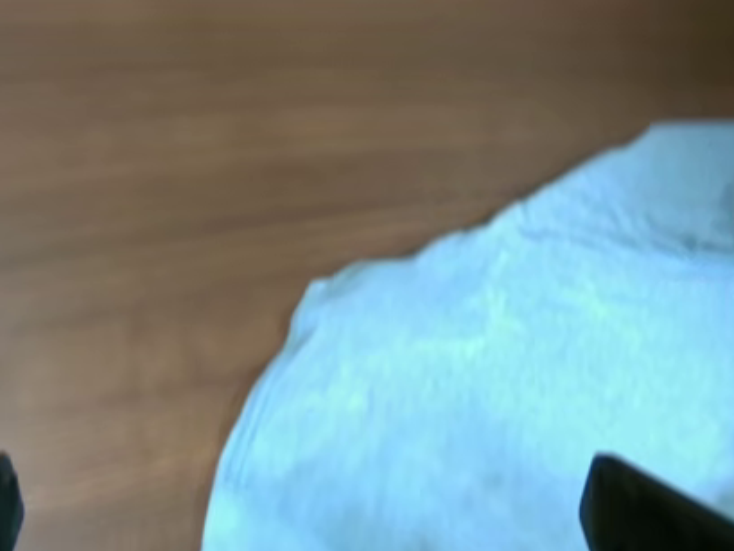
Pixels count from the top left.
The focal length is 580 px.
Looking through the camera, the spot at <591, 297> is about 45 centimeters away.
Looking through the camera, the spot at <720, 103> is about 59 centimeters away.
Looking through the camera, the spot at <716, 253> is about 51 centimeters away.
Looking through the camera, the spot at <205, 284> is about 36 centimeters away.
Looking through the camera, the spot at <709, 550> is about 7 centimeters away.
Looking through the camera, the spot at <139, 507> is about 30 centimeters away.
